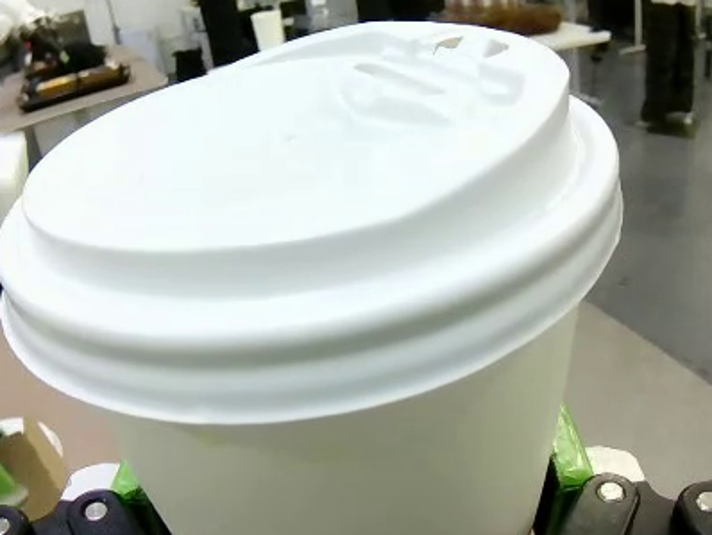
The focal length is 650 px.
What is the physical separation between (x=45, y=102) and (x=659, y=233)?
239.5 cm

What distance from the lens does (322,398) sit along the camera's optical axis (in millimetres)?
61

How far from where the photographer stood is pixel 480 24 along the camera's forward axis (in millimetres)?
2276

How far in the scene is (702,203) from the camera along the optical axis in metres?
2.727

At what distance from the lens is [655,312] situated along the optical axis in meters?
2.108

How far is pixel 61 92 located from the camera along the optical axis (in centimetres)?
187.9

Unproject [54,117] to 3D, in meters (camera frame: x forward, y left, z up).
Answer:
(1.761, 0.899, 0.444)

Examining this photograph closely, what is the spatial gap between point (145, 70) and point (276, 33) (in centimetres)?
52.2

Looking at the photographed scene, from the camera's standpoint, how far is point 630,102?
3.928 meters

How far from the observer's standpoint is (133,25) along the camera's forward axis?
217.29 inches

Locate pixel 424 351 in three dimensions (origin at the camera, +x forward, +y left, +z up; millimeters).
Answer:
(61, -7, -8)

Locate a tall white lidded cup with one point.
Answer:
(317, 306)

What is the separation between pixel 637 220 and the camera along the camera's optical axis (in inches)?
104.59
